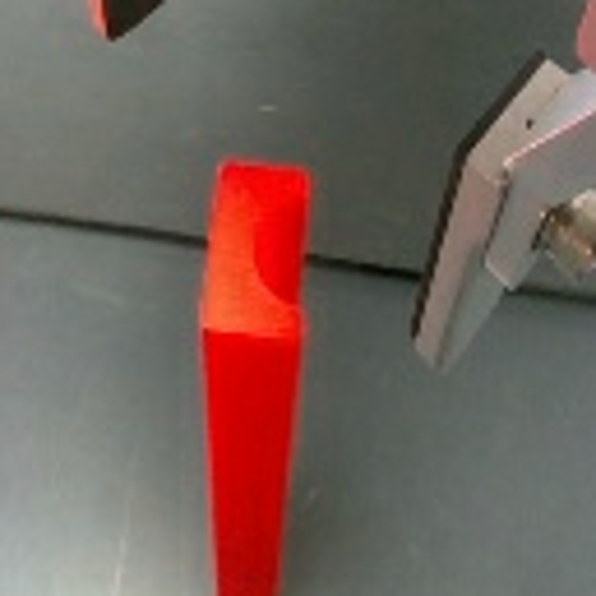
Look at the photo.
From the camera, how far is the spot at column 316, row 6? That's 0.329 m.
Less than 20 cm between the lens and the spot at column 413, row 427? no
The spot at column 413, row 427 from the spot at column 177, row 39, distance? I'd say 0.171 m.
